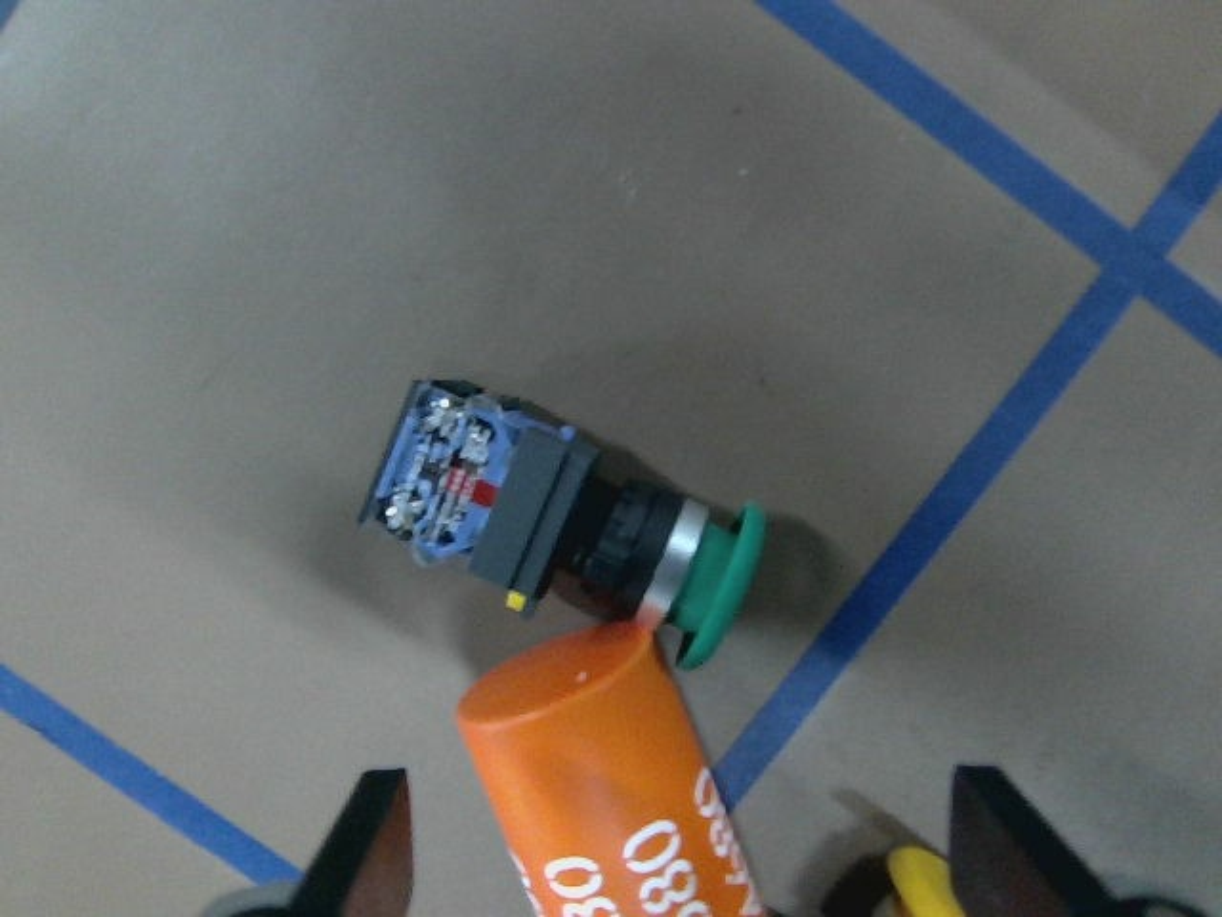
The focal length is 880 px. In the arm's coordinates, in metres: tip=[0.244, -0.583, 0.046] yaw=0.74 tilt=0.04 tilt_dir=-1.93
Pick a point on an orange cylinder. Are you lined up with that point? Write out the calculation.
Orange cylinder: pixel (579, 734)
Going straight down, the gripper lands at: (681, 739)
Error right in the image ~ -0.020 m
Error up in the image ~ 0.005 m
Image right, in the arm's axes = (cos(yaw), sin(yaw)) = (cos(0.74), sin(0.74)) = (0.738, 0.674)
Image up, in the arm's axes = (-sin(yaw), cos(yaw)) = (-0.674, 0.738)
Move = error right * image right + error up * image up = -0.020 * (0.738, 0.674) + 0.005 * (-0.674, 0.738) = (-0.018, -0.010) m
Target = tip + move = (0.244, -0.583) + (-0.018, -0.010) = (0.226, -0.593) m
Length of the move = sqrt((-0.018)**2 + (-0.010)**2) = 0.021 m
Lined up (within 0.02 m)? 0.021 >= 0.02, so no
